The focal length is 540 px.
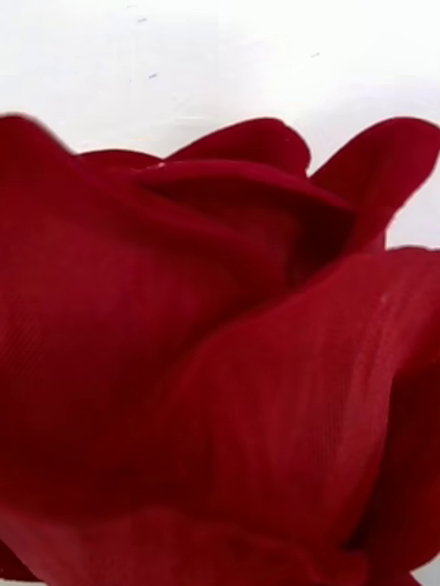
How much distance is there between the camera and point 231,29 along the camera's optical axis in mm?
116

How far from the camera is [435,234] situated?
0.358ft

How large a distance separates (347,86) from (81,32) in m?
0.060

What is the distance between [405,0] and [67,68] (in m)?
0.073

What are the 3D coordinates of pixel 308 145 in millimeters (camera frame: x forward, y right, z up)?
(112, 18, 30)

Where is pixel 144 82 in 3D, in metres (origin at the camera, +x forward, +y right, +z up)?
(0.117, -0.017, 0.046)

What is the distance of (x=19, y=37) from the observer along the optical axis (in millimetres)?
120

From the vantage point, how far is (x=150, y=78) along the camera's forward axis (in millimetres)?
117

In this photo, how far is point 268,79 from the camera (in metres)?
0.115

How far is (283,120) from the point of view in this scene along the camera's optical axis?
114mm

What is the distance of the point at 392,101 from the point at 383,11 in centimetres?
1.9

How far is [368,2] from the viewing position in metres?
0.113

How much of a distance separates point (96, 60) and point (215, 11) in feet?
0.092

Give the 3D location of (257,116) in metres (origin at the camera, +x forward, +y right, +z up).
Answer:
(0.114, 0.008, 0.037)

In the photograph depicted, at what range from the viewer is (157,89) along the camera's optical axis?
0.117 metres

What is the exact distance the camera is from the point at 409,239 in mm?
109
